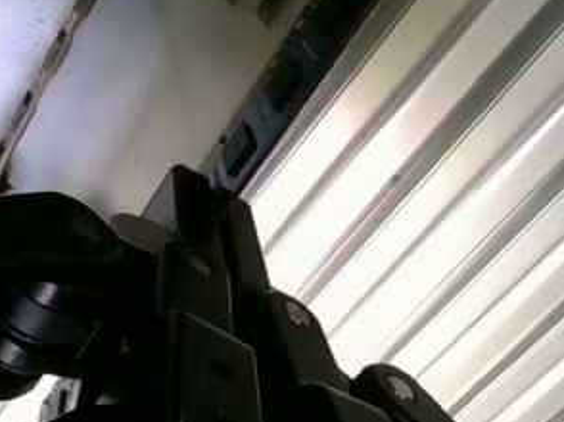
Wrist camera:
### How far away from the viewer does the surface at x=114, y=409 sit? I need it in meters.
Around 0.088 m.

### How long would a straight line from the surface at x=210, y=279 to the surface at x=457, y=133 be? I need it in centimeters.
I get 13.3 cm.

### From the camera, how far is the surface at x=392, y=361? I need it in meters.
Roughly 0.266 m.

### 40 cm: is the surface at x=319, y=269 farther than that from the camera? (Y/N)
N

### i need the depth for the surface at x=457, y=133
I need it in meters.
It's about 0.228 m away.

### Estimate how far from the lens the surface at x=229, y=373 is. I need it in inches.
Estimated at 3.5 in.

